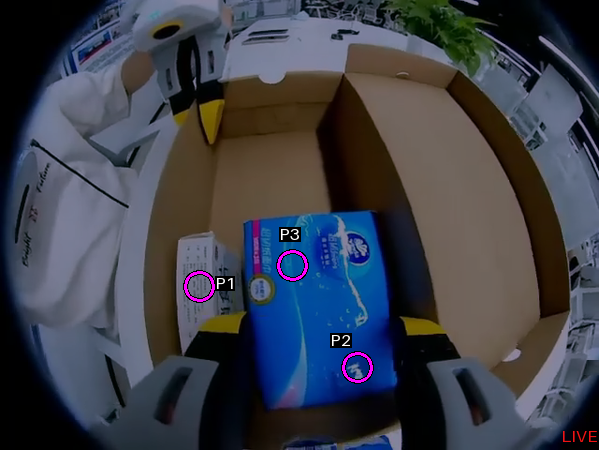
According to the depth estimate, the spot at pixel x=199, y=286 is 9.6 centimetres from the camera.
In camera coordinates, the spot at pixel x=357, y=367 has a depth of 8.7 centimetres.
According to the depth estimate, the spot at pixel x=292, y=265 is 11.1 centimetres from the camera.
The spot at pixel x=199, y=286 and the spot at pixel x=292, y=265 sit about 5.6 centimetres from each other.
